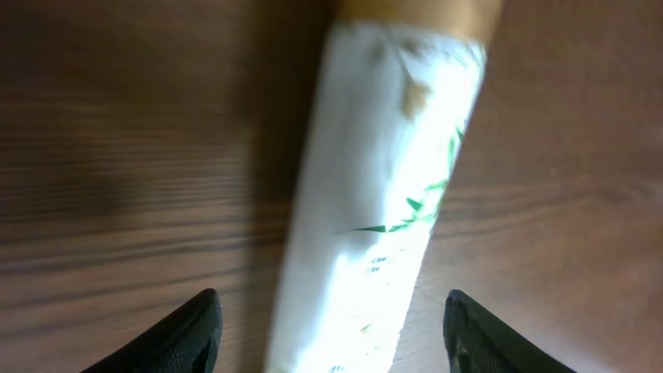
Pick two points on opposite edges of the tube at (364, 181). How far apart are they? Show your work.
Real size ≈ 5.5 cm
Edges: (303, 166), (439, 200)
Apparent size = √((439 − 303)² + (200 − 166)²) = 140 px
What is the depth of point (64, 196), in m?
0.105
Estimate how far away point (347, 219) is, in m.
0.123
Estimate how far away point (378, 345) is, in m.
0.144
